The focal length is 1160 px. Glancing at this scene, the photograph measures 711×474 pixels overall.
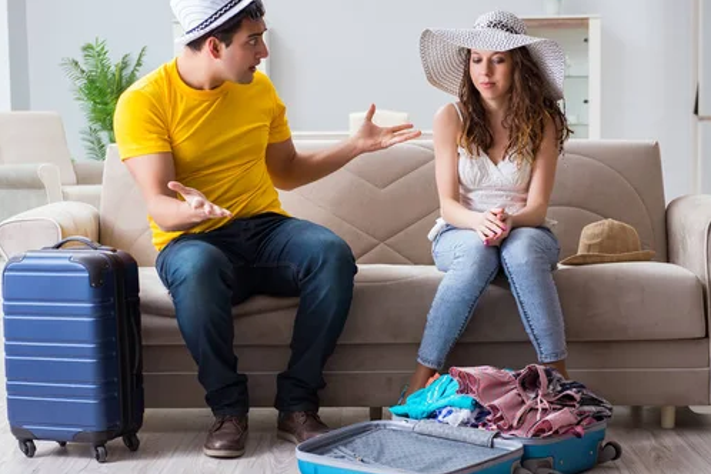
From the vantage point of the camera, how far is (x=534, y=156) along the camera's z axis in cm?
303

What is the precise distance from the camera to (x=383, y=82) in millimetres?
8784

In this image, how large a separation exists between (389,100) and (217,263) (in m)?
6.14

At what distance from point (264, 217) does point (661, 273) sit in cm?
103

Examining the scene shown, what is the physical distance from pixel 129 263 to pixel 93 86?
5.98 meters

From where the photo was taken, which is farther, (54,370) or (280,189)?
(280,189)

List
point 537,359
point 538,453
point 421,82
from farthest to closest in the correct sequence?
point 421,82, point 537,359, point 538,453

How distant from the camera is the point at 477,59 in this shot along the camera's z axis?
10.1 ft

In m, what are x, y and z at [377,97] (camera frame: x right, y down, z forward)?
(0.17, -1.06, 8.81)

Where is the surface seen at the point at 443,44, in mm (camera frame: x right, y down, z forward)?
(239, -522, 3149)

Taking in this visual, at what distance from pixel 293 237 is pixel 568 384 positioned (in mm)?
784

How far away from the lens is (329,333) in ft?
9.26

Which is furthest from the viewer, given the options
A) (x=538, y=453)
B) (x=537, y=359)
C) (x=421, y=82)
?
(x=421, y=82)

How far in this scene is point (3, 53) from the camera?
8416mm

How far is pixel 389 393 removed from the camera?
2.94 metres

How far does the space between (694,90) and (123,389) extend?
271 inches

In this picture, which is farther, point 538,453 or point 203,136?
point 203,136

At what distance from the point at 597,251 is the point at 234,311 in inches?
39.3

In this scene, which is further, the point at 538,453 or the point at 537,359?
the point at 537,359

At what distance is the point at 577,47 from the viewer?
8.50m

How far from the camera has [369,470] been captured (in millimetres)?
2362

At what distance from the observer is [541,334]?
276cm

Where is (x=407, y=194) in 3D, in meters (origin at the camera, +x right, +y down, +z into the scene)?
(0.15, -0.12, 3.43)
